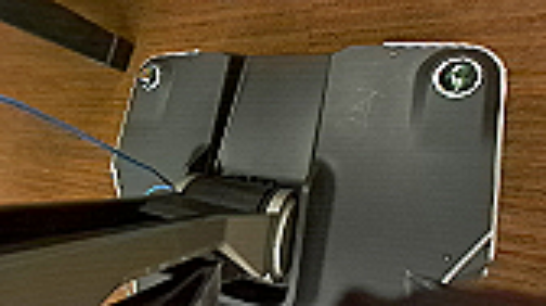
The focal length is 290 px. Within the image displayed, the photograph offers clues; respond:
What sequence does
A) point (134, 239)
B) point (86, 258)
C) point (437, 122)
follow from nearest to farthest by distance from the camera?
point (86, 258) < point (134, 239) < point (437, 122)

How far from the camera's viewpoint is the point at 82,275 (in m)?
0.163

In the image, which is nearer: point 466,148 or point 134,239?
point 134,239

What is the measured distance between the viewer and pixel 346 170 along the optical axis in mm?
421

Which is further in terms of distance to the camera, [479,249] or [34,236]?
[479,249]

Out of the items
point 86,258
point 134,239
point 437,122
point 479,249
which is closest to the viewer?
point 86,258

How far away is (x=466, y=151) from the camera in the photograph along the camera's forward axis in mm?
374

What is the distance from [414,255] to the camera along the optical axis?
1.235 feet

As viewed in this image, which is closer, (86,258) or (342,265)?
(86,258)

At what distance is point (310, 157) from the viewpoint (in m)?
0.474

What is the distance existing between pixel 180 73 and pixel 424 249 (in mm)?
516

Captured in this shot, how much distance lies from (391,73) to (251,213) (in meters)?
0.287

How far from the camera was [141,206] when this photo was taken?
311 mm

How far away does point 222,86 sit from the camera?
0.539 m

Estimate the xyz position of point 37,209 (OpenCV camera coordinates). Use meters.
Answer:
(-0.164, 0.040, 0.204)

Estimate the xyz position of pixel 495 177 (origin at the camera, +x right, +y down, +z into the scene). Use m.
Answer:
(0.272, 0.031, 0.357)

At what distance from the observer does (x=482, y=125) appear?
1.216ft

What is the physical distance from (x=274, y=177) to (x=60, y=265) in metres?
0.355

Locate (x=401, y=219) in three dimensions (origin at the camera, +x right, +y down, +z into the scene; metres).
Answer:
(0.171, 0.090, 0.390)

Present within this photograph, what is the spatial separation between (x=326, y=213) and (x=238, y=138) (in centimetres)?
21.7

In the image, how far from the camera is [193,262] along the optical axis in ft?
0.967

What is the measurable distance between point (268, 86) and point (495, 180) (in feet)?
1.230

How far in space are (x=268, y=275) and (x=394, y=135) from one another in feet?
0.830
